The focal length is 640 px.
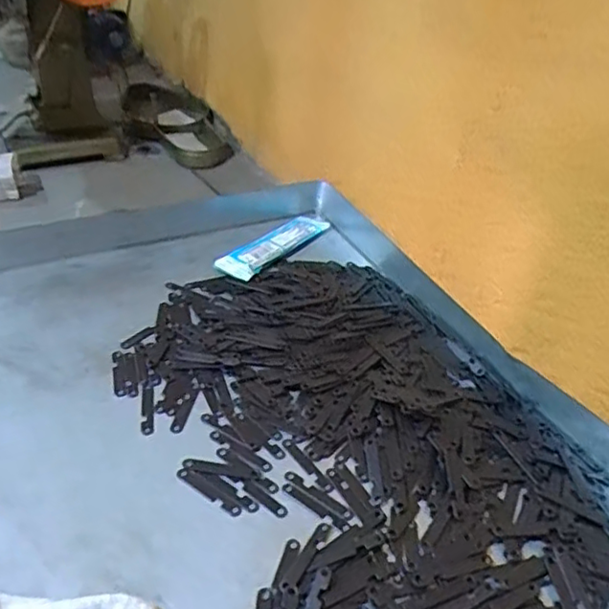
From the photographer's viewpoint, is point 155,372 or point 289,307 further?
point 289,307

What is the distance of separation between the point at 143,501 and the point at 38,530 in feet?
0.205

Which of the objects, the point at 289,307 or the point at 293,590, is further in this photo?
the point at 289,307

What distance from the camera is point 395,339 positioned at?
538 mm

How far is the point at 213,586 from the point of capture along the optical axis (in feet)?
1.177

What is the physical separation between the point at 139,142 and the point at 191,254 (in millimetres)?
1930

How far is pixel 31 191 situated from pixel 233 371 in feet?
6.644

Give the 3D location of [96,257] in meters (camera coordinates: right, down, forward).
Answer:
(-0.201, -0.046, 0.622)

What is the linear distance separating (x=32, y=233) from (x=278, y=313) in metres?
0.240

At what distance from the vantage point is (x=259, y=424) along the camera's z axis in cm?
46.1

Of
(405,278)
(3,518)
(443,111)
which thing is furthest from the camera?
(443,111)

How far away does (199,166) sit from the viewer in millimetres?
2548

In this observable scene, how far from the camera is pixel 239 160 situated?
8.728ft

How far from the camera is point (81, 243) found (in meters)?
0.610

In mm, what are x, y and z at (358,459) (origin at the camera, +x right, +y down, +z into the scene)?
(37, 105, 437)

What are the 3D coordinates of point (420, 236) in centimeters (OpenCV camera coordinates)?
(34.6, -20.4, 191.5)

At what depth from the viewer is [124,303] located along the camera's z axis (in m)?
0.565

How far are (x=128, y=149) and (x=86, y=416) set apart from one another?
6.800ft

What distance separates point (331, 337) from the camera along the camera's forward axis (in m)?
0.537

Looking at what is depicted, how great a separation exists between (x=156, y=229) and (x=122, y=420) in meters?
0.240

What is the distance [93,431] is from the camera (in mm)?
451

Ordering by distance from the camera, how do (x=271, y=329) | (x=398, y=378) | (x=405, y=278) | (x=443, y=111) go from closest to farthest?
(x=398, y=378) → (x=271, y=329) → (x=405, y=278) → (x=443, y=111)
